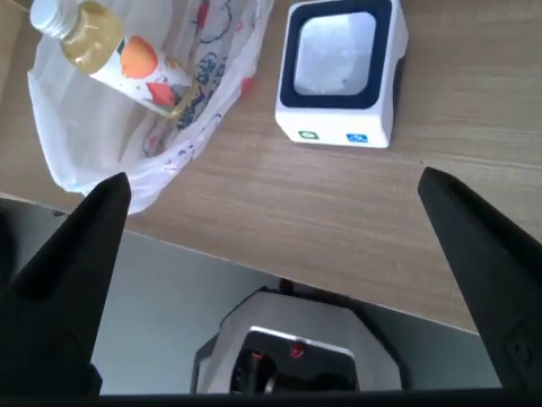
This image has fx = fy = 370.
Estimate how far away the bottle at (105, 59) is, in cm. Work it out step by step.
True span ≈ 5.2 cm
Edges: (92, 77), (126, 33)
Span in the image = √((126 − 92)² + (77 − 33)²) = 56 px
Distance = focal length × true span ÷ span in the image = 370 × 5.2 ÷ 56 = 34.4 cm
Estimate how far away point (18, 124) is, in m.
0.63
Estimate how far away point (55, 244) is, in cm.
8.7
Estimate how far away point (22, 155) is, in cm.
60.9
